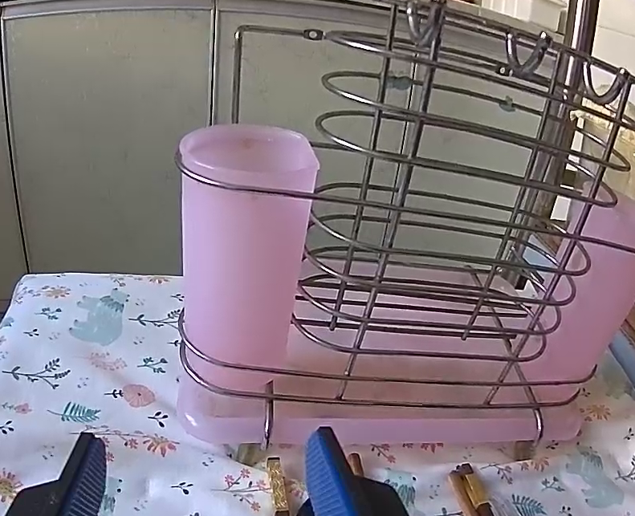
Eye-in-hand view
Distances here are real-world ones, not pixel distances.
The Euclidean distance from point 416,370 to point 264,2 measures seventy-five centimetres.
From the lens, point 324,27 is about eighty-six centimetres away.
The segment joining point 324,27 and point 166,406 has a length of seventy-nine centimetres.
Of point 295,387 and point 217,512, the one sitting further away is point 295,387.
